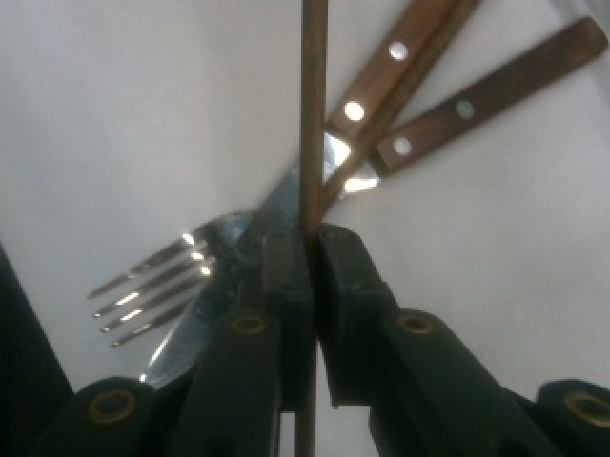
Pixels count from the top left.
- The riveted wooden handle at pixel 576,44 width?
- 0.013 m
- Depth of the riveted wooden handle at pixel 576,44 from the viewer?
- 0.149 m
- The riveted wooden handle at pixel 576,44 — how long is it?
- 0.097 m
